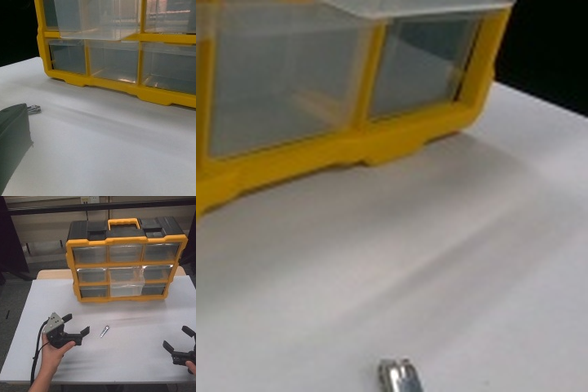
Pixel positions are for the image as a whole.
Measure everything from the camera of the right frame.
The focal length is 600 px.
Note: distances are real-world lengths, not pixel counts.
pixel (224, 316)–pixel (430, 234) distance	138 mm.
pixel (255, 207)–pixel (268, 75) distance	70 mm.
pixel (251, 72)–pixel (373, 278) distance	119 mm.
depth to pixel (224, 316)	241 mm.
